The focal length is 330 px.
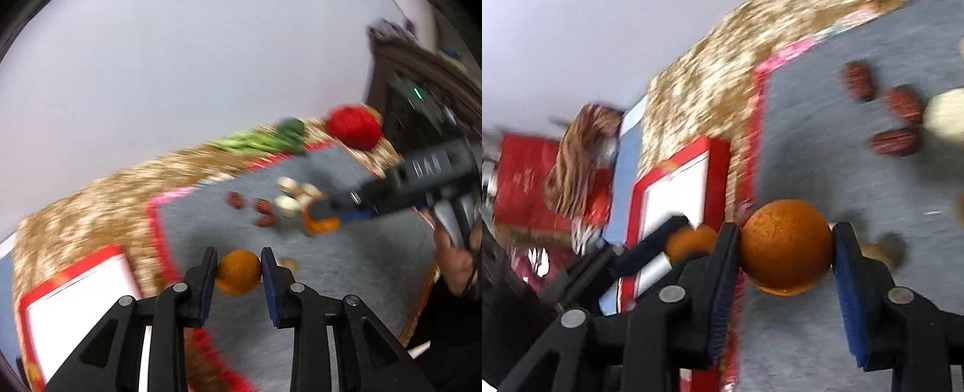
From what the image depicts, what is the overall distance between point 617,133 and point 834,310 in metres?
0.782

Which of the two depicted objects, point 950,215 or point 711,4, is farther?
point 711,4

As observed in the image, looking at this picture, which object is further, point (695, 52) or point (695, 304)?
point (695, 52)

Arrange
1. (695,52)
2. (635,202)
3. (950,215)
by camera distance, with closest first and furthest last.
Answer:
(950,215)
(695,52)
(635,202)

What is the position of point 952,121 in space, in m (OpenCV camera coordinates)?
(0.114, -0.035, 0.136)

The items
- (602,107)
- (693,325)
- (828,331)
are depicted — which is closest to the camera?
(693,325)

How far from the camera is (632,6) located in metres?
0.421

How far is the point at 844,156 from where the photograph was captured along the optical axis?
0.208 metres

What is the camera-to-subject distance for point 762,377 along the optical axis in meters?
0.225

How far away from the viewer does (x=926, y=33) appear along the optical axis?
158mm

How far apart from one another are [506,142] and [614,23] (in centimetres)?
65.6

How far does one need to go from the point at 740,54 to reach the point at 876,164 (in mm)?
229

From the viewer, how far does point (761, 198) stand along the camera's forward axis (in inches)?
10.67

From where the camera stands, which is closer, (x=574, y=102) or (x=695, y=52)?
(x=695, y=52)

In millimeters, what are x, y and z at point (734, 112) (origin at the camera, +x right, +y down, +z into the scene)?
(11, -87, 346)

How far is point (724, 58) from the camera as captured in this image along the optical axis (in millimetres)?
383

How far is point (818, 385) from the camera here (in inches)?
7.45

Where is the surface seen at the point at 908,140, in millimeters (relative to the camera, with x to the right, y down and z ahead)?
(101, -29, 162)

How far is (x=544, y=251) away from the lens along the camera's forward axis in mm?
988

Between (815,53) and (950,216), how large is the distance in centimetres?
16.4

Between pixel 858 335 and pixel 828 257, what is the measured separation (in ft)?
0.131

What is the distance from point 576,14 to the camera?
1.463 ft

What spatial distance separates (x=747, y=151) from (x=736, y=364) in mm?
186
